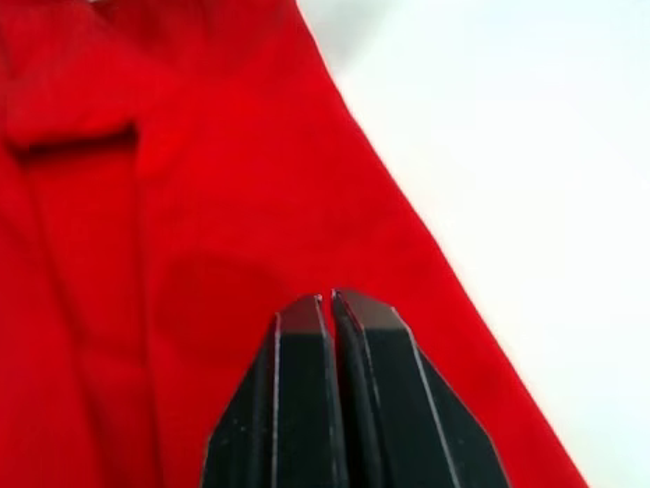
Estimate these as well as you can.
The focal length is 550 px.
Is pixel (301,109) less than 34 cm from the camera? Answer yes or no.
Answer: Yes
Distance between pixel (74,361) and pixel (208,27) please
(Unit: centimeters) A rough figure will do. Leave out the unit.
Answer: 18
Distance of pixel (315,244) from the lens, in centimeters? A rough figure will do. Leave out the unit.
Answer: 16
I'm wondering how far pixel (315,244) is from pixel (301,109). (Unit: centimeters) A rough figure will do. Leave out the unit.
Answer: 7
